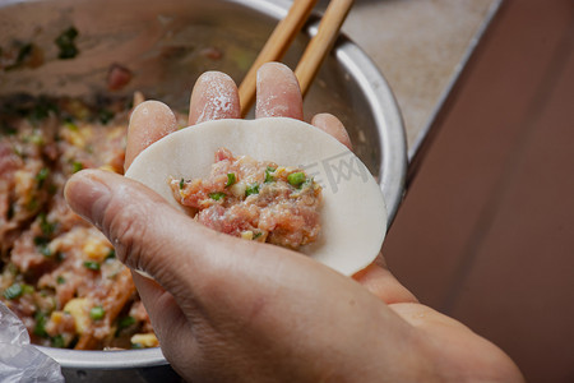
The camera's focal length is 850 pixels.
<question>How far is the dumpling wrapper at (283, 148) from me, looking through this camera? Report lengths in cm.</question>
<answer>31</answer>
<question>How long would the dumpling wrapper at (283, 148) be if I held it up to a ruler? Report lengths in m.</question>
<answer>0.08</answer>
